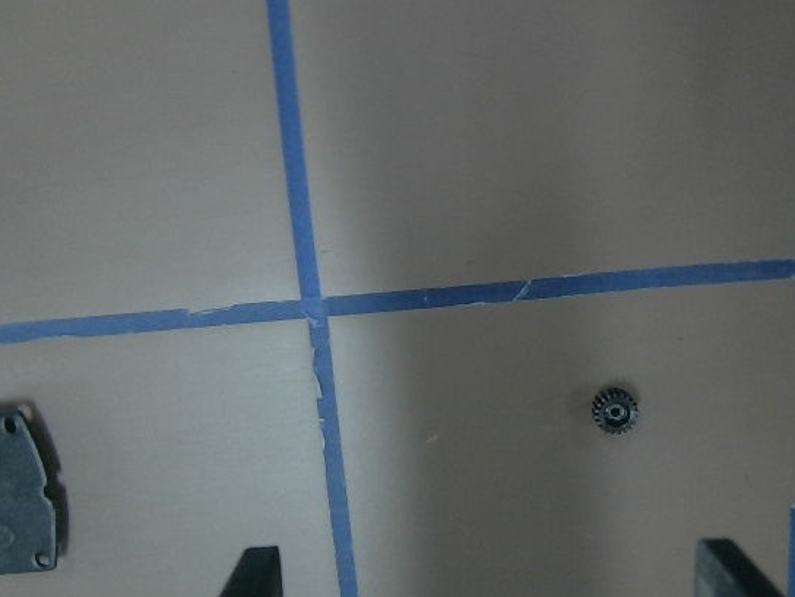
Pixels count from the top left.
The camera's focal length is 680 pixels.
how wide would u say the gear seen at column 613, row 406 is
Give it in cm.
2.2 cm.

